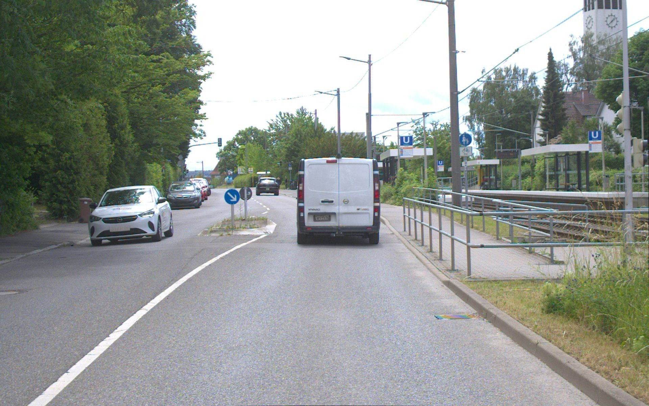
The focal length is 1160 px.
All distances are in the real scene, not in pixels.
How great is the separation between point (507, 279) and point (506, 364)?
21.6ft

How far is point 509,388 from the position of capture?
8454mm

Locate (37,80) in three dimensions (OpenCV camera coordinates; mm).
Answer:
(-7278, -3001, 29542)

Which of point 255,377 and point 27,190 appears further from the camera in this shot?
point 27,190

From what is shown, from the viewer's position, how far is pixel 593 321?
10893mm

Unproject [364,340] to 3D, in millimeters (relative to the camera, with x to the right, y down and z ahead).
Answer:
(395, 1316, 10825)

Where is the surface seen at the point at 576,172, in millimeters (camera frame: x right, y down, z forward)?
(16341, -1721, 74590)

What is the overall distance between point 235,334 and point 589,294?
3419 mm

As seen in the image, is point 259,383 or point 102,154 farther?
point 102,154

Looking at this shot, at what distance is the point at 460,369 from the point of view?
9.16 m

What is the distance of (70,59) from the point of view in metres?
32.3

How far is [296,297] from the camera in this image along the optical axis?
1462 cm

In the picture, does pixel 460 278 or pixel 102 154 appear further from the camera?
pixel 102 154

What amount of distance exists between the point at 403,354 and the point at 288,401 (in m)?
2.49

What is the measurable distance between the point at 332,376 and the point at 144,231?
20628 millimetres

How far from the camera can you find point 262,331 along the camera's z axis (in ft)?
38.0

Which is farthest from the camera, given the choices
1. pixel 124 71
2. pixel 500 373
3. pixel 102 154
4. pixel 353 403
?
pixel 102 154

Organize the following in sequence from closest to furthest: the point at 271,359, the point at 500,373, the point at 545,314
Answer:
the point at 500,373, the point at 271,359, the point at 545,314

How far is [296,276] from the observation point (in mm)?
17734

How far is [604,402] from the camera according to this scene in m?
7.87

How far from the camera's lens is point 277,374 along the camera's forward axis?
346 inches

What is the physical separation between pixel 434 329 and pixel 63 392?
454 cm

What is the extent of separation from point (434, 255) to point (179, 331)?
10855 millimetres
